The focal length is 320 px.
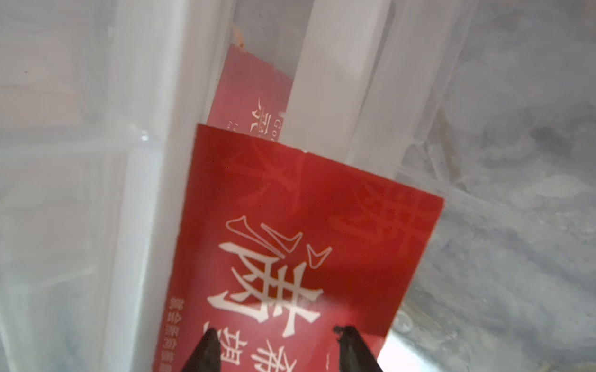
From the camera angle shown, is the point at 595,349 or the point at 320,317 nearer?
the point at 320,317

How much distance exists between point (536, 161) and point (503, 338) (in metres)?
0.076

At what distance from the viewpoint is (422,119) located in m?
0.162

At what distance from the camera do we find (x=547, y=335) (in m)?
0.143

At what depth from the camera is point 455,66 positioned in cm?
15.0

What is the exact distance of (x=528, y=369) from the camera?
14.9cm

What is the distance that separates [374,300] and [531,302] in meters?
0.098

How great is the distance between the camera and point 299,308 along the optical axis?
3.45 inches

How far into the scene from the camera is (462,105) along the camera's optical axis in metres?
0.150

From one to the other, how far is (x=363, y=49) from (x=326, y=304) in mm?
74

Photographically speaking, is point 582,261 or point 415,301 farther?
point 415,301

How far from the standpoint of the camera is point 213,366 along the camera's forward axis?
78 mm

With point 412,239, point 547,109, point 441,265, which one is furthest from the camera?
point 441,265

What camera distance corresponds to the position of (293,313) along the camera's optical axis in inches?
3.45

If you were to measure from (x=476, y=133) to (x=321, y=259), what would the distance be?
106 mm

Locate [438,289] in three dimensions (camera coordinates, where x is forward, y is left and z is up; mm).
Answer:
(168, -70, -48)

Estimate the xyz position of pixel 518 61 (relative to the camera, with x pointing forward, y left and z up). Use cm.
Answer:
(13.6, -9.2, 4.9)

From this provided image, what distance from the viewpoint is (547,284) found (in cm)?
14.0

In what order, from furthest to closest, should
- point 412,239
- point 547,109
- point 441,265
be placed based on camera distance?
point 441,265, point 547,109, point 412,239

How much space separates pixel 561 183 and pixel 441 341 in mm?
89

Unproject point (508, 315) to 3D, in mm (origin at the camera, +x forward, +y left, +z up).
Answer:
(151, -94, -53)

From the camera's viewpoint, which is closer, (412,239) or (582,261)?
(412,239)
